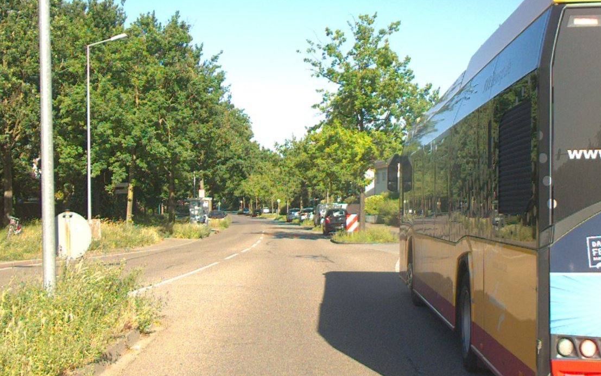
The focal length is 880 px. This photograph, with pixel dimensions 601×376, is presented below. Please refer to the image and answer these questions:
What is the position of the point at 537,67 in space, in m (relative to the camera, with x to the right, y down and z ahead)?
(1.54, -0.75, 5.76)

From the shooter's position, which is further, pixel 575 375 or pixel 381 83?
pixel 381 83

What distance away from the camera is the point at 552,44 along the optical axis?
5.35 meters

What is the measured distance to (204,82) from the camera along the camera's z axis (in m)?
43.9

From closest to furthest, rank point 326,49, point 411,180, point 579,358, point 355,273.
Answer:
point 579,358 → point 411,180 → point 355,273 → point 326,49

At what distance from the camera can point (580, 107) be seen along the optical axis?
208 inches

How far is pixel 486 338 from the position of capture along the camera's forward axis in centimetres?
775

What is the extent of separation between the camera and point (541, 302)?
560cm

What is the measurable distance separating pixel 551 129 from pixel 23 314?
5490 mm

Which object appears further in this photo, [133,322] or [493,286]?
[133,322]

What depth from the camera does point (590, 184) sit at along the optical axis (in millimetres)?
5264

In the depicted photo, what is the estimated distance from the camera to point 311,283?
1842cm

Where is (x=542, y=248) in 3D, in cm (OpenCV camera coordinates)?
(153, 36, 558)

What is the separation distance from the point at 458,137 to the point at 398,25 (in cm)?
3352

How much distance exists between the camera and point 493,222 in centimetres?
760

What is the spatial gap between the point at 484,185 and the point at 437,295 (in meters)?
3.68

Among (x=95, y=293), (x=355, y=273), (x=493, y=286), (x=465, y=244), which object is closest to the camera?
(x=493, y=286)

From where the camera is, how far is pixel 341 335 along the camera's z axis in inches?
429

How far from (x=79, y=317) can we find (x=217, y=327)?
11.0 ft

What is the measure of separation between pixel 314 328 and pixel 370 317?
1.42 metres

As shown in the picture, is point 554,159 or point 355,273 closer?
point 554,159

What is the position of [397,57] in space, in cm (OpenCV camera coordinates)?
(483, -616, 4375)

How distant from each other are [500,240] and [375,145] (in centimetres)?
3484
